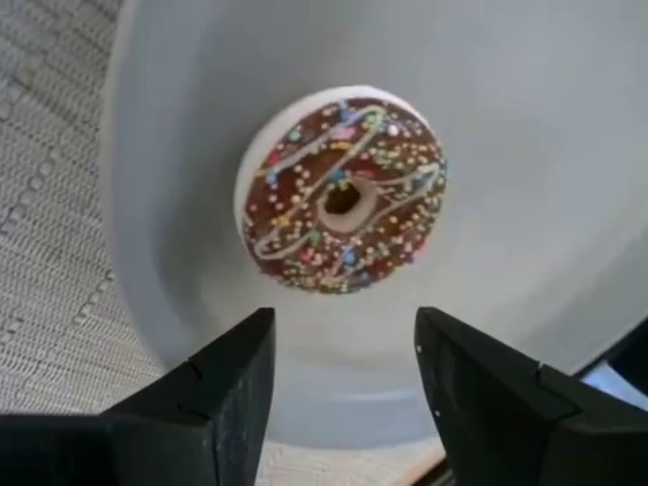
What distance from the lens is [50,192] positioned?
0.088m

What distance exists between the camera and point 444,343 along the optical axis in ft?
0.276

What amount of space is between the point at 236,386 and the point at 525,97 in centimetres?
10.5

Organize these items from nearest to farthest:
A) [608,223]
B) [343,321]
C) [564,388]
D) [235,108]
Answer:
[564,388], [235,108], [343,321], [608,223]

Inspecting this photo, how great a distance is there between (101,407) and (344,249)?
0.090 meters

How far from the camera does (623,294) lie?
174 millimetres

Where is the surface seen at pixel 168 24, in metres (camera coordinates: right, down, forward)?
(-0.026, -0.036, 0.070)

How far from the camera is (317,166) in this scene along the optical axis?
0.284 ft

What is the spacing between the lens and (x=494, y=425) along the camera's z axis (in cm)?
6.8

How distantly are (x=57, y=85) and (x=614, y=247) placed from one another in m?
0.187

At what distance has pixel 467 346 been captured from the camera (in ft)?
0.260

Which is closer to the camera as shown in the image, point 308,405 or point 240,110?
point 240,110

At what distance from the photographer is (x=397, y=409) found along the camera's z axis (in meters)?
0.159

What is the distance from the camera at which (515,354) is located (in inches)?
3.04

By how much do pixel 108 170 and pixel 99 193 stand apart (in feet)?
0.076

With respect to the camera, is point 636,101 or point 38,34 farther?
point 636,101

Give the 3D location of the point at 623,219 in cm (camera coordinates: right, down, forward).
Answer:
(10.9, -0.9, 16.7)

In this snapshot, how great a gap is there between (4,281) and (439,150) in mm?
103

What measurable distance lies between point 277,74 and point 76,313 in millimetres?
77

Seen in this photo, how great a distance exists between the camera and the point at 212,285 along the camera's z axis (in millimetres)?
105

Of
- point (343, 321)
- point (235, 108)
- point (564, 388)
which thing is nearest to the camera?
point (564, 388)

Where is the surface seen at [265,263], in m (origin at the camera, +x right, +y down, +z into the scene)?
(-0.014, 0.005, 0.099)

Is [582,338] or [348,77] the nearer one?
[348,77]
